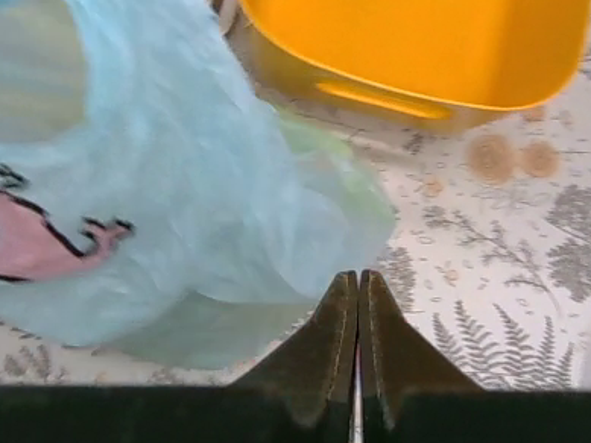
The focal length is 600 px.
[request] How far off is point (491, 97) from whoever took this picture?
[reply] It's roughly 42.4 cm from the lens.
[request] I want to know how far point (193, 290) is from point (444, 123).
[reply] Around 24.1 cm.
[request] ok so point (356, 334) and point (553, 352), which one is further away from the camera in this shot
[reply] My answer is point (553, 352).
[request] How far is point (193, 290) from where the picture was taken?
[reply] It's about 19.6 cm away.
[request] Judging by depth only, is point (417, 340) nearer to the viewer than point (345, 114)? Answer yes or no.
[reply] yes
